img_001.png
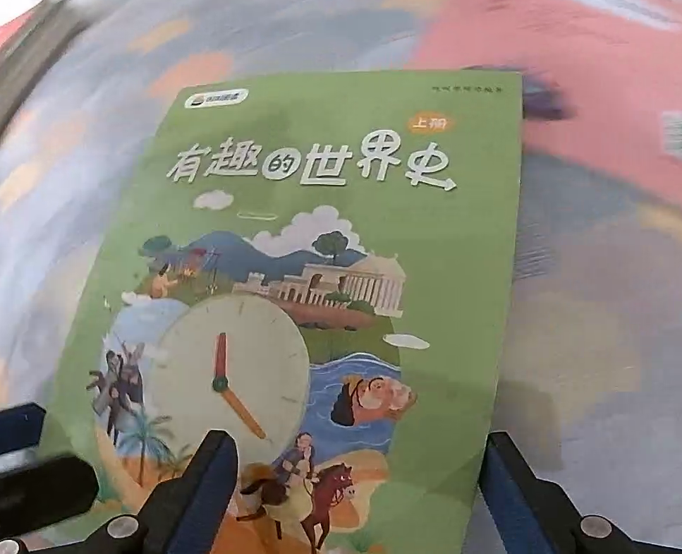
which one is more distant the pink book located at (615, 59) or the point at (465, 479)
Looks like the pink book located at (615, 59).
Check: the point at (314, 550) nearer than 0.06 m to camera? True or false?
False
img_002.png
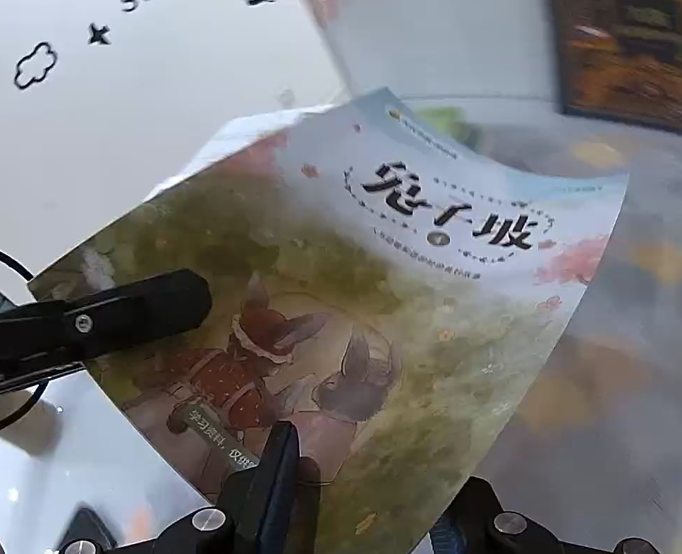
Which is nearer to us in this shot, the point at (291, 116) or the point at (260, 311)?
It looks like the point at (260, 311) is nearer.
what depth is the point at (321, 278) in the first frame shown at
Looks like 0.135 m.
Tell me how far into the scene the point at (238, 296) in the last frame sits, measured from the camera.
0.140 m, roughly.
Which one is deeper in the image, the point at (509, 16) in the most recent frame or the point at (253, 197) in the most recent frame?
The point at (509, 16) in the most recent frame is the more distant one.
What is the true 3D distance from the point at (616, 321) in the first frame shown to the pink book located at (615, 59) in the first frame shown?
They're about 0.138 m apart.
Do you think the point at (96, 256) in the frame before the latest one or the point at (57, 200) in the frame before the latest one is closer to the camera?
the point at (96, 256) in the frame before the latest one
